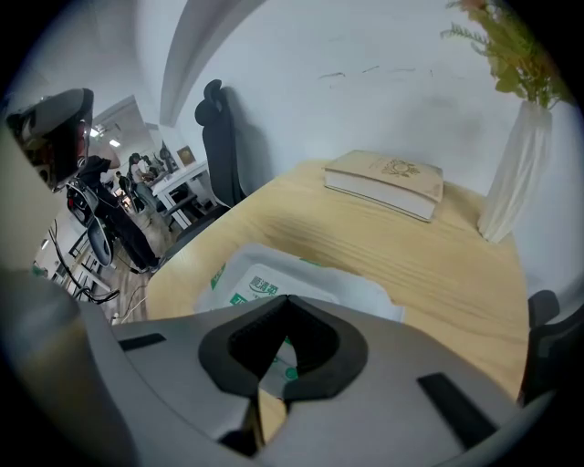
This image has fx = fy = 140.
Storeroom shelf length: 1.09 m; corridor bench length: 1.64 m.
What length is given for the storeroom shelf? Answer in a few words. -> 1.09 m
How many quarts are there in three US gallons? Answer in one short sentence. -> There are 12 quarts in three US gallons.
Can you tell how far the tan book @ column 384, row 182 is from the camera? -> The tan book @ column 384, row 182 sits about 0.20 m away.
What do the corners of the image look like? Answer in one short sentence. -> The corners are dark, giving the image a rounded, vignetted edge.
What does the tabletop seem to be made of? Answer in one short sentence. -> The tabletop seems to be made of light-coloured wood.
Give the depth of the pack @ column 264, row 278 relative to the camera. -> Looks like 0.13 m.
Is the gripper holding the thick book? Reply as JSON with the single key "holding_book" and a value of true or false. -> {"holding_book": false}
